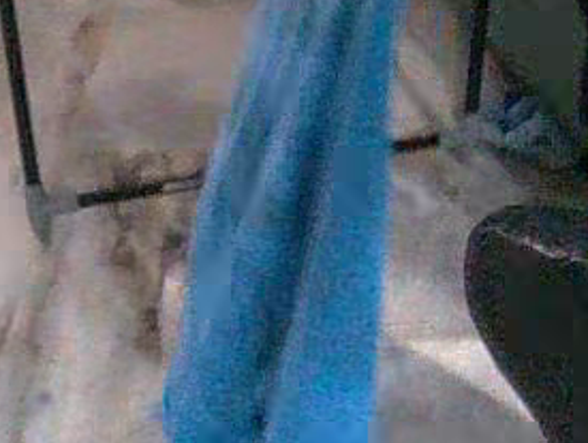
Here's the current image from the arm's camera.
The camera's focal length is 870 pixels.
### Let me know the depth of the spot at (490, 99).
A) 95.8 in B) 47.2 in
B)

### hey which is further back, the spot at (140, 185) or the spot at (52, 437)
A) the spot at (140, 185) B) the spot at (52, 437)
A)

### Depth-wise, which is further back, the spot at (494, 146) or the spot at (20, 281)?
A) the spot at (20, 281) B) the spot at (494, 146)
B)

